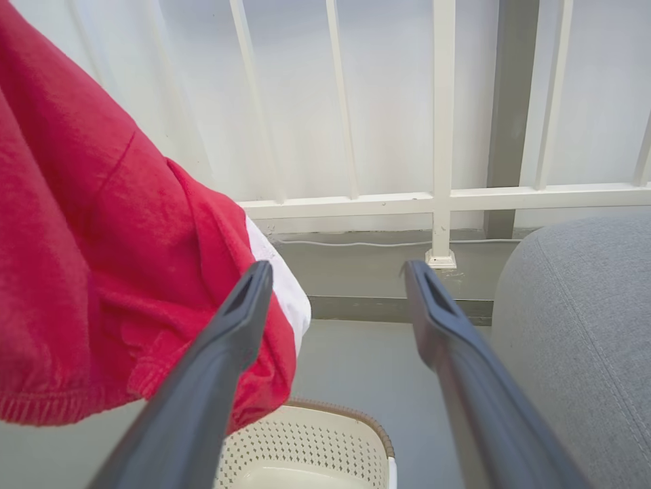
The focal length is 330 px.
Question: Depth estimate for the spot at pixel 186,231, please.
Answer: around 6.4 inches

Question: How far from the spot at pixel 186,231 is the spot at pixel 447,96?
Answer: around 24.6 inches

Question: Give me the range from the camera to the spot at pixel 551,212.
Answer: around 34.3 inches

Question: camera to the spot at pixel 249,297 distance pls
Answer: around 3.5 inches

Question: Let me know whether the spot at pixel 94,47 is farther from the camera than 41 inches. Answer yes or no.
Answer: no

